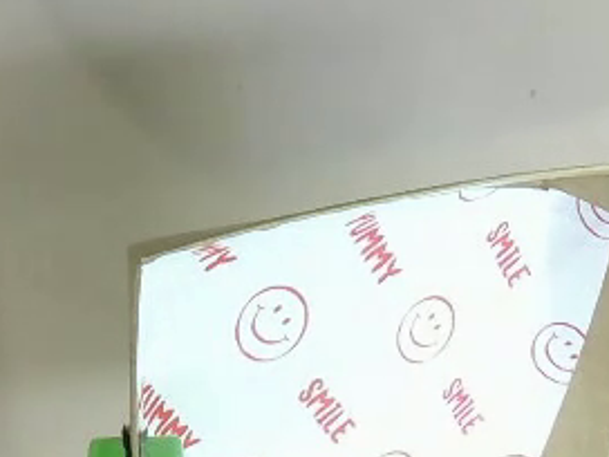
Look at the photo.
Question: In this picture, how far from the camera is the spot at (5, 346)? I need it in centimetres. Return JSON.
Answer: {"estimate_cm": 36.8}

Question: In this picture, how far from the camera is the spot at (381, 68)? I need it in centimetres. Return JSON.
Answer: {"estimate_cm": 39.0}

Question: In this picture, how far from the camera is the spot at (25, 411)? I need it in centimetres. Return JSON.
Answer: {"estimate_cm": 37.9}

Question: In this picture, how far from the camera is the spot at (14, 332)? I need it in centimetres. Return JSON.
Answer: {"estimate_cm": 36.8}

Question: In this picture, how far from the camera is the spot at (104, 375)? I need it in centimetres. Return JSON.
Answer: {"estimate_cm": 38.5}

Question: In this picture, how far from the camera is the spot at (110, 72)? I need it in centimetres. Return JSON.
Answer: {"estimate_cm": 35.4}

